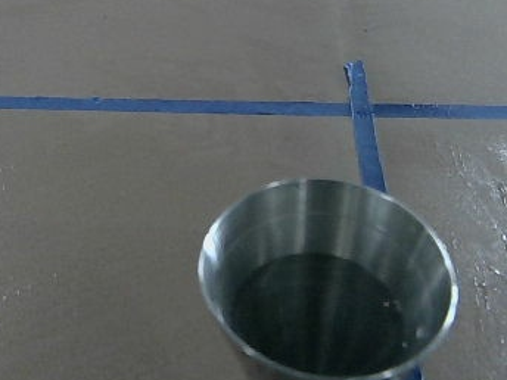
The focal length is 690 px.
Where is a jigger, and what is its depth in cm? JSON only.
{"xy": [330, 286], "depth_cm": 15.2}
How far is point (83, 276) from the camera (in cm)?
27.2
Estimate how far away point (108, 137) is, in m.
0.333
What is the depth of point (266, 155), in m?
0.320
